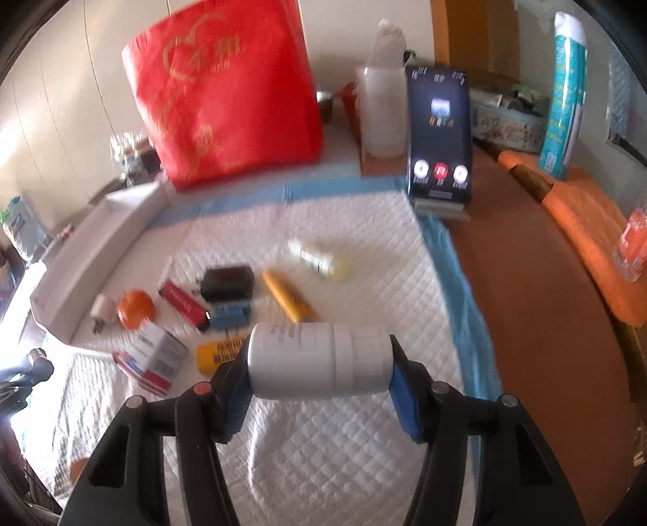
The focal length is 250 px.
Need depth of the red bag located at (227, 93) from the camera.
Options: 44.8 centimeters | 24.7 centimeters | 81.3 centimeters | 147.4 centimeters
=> 24.7 centimeters
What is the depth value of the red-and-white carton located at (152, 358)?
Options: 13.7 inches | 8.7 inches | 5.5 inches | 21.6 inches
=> 5.5 inches
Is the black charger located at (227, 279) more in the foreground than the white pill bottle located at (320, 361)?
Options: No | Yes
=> No
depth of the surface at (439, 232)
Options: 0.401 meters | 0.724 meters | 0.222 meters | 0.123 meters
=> 0.222 meters
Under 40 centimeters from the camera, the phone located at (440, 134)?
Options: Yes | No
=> Yes
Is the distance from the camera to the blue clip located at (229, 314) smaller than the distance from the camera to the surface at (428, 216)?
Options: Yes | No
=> Yes
